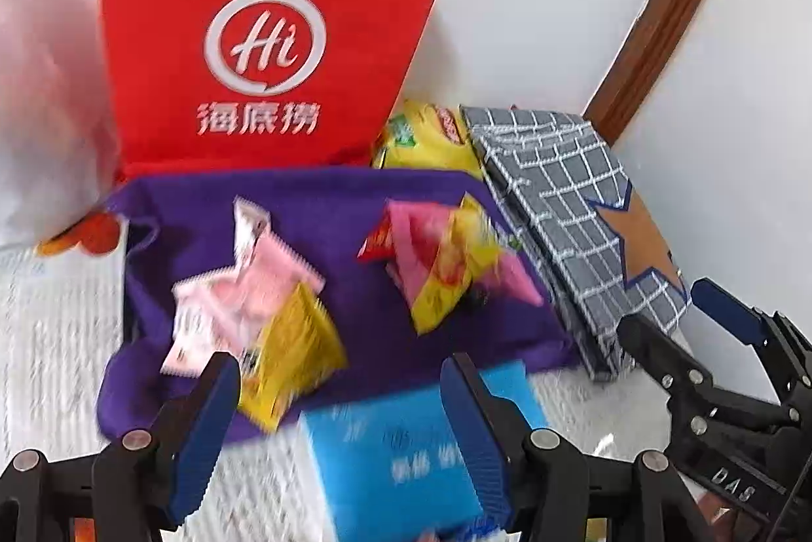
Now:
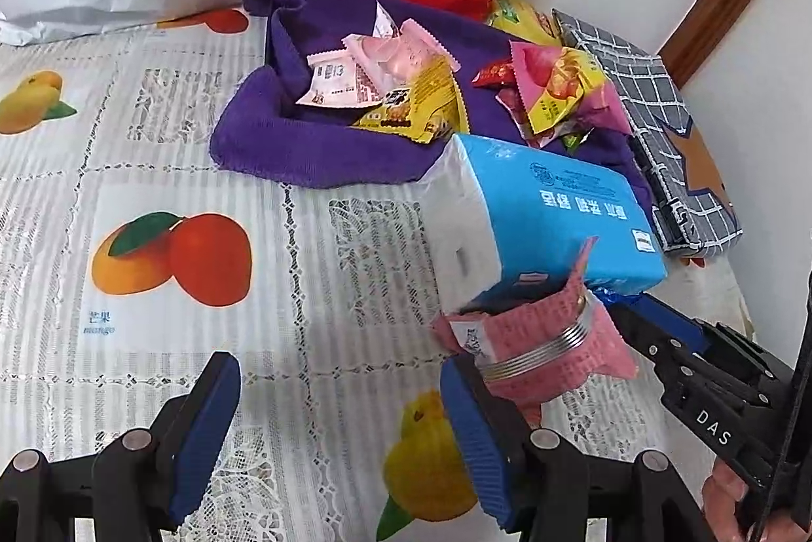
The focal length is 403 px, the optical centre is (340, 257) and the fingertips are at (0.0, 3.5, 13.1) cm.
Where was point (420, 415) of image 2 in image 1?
out of view
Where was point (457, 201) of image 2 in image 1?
[311, 486]
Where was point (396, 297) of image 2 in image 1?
out of view
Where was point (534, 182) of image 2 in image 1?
[386, 455]
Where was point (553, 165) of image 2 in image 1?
[413, 416]
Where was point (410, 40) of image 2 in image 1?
[261, 277]
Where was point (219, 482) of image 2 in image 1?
out of view
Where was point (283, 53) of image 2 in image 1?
[143, 308]
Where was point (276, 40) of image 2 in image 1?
[133, 295]
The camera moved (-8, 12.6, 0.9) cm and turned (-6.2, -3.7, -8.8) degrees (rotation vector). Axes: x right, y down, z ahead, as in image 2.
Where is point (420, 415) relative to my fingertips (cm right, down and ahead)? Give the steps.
Same point in image 1: out of view, so can't triangulate
Estimated depth ≈ 18.0 cm
Right of the camera ≈ 3.8 cm
Down from the camera ≈ 7.5 cm
From the fingertips = (right, down, depth) - fingertips = (3.8, 7.5, 18.0) - (0.0, 3.5, 13.1) = (3.8, 4.0, 4.9) cm
If I closed now, would that point be between the fingertips? no
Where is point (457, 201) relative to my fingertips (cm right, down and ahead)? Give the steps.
Same point in image 1: (311, 486)
Lens distortion: too large to triangulate
Estimated depth ≈ 20.1 cm
Right of the camera ≈ 6.1 cm
Down from the camera ≈ -2.9 cm
From the fingertips = (right, down, depth) - fingertips = (6.1, -2.9, 20.1) - (0.0, 3.5, 13.1) = (6.1, -6.4, 7.0) cm
If I closed now, would that point be between the fingertips? no
